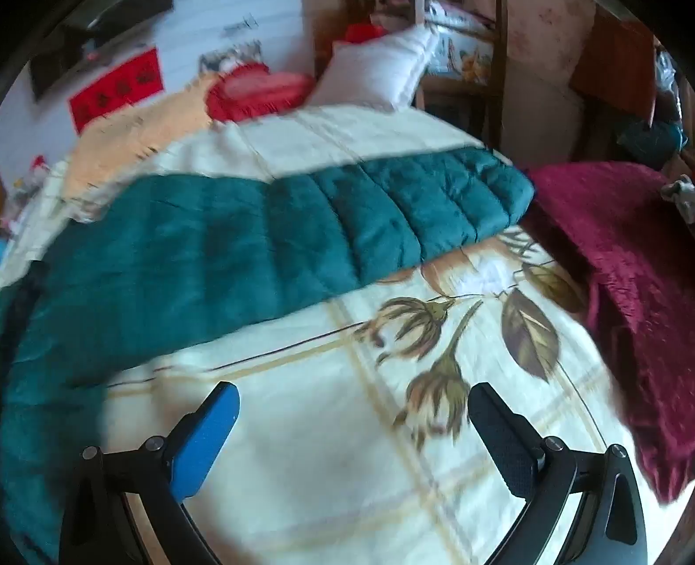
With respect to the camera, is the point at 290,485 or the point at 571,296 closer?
the point at 290,485

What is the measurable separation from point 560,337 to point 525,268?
0.079m

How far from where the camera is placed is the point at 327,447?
136 mm

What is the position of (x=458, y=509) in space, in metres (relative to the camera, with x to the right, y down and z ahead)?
(0.065, 0.129, 0.106)

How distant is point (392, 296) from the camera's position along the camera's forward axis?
20.6 cm

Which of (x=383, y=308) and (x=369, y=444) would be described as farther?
(x=383, y=308)

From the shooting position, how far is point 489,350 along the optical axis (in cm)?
17.6

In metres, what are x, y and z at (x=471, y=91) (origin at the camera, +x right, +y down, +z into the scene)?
(0.549, -0.880, 0.909)

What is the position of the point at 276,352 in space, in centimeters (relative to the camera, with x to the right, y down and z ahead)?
(-4.9, 4.7, 17.6)

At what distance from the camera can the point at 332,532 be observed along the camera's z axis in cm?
10.2

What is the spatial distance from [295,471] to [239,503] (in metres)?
0.042

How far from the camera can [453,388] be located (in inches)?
6.20

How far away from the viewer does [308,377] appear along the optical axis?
0.541 ft

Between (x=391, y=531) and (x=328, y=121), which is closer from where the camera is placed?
(x=391, y=531)

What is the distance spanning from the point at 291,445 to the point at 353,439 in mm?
37

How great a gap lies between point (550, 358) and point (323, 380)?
0.593 ft

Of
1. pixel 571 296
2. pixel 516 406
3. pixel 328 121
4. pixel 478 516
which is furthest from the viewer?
pixel 328 121

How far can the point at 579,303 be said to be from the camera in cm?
20.2

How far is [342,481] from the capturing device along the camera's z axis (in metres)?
0.123

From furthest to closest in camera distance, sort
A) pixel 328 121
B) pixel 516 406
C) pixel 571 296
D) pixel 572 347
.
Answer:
pixel 328 121
pixel 571 296
pixel 572 347
pixel 516 406

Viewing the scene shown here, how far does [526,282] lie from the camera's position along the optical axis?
0.218 meters

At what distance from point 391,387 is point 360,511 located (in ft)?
0.264

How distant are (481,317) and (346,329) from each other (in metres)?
0.106
